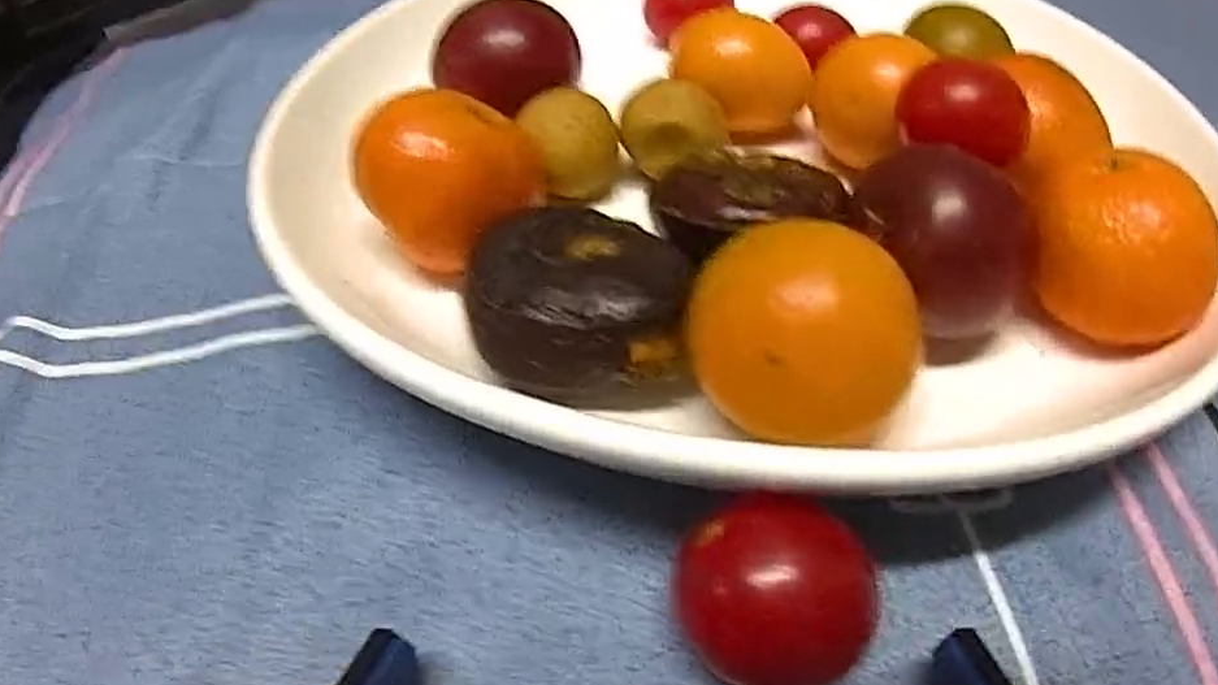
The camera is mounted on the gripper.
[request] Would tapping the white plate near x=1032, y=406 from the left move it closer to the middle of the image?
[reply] no
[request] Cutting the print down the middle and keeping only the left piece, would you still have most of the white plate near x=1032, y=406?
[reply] no
